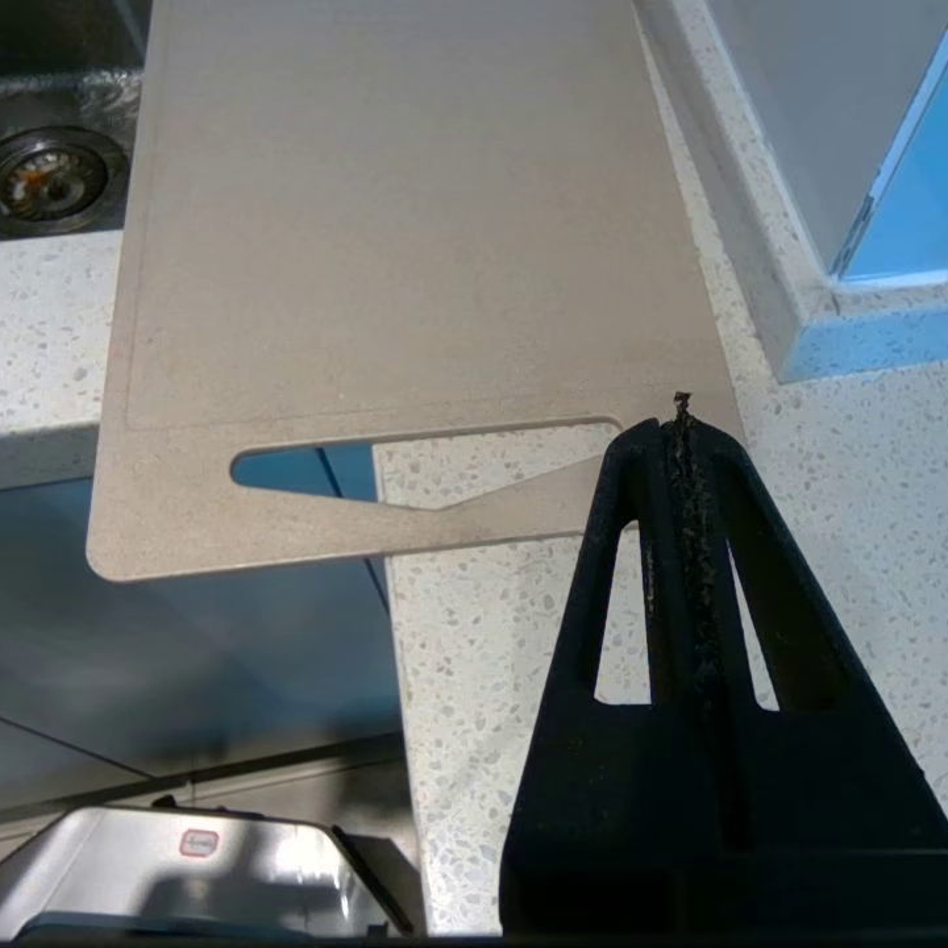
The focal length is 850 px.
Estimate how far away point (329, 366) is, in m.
0.321
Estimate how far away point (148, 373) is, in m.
0.316
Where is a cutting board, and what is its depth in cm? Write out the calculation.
Location: (410, 261)
Edge pixels: (117, 289), (705, 289)
Apparent size = 705 - 117 = 588 px
Real size ≈ 23.5 cm
Distance = focal length * real size / apparent size = 850 * 23.5 / 588 = 34.0 cm
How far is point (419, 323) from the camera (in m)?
0.333
